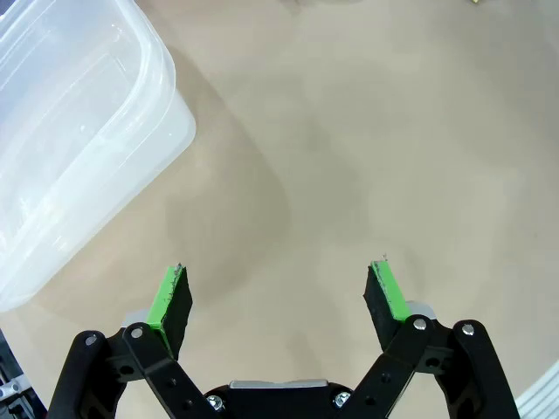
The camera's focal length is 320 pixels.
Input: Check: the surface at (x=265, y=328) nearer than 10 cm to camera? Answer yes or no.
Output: No
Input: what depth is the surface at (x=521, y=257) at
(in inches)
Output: Around 8.6 in
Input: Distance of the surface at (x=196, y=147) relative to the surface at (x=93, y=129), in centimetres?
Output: Around 10.4 cm
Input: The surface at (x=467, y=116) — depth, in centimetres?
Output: Around 22.7 cm
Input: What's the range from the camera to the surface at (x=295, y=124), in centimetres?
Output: Around 24.4 cm
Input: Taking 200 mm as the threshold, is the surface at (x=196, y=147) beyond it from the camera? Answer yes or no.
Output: Yes
